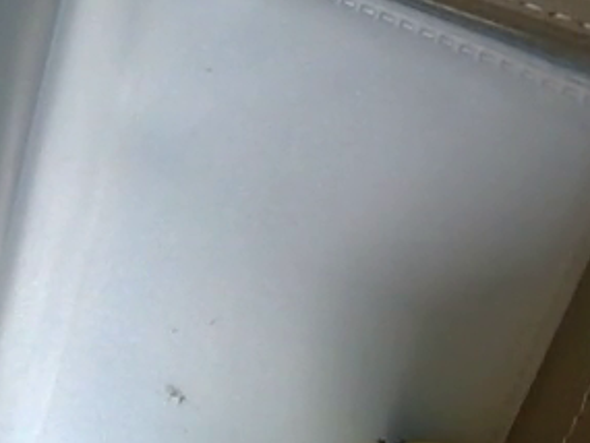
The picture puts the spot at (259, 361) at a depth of 9.4 cm.
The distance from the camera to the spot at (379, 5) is 7.8 cm.
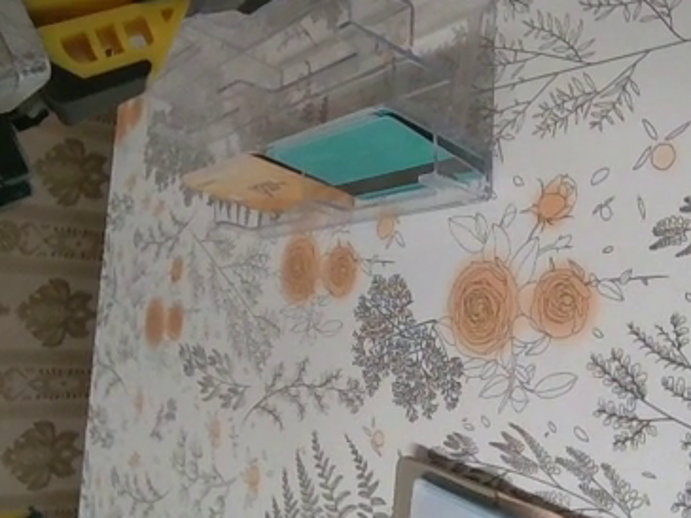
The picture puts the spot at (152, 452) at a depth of 58.0 cm.
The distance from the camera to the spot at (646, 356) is 23.9 cm.
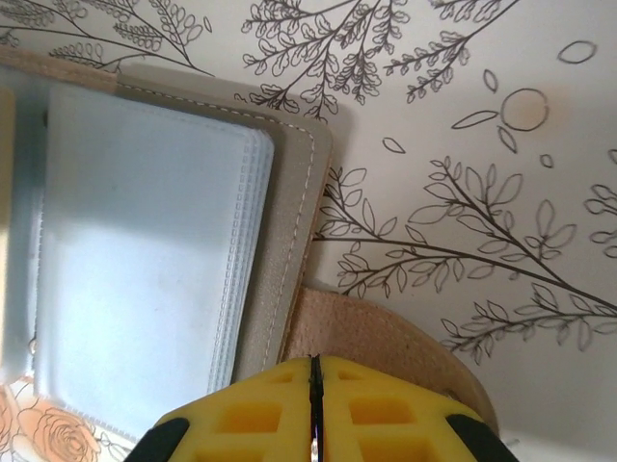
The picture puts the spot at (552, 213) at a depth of 8.1 cm.
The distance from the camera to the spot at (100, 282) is 10.2 cm.
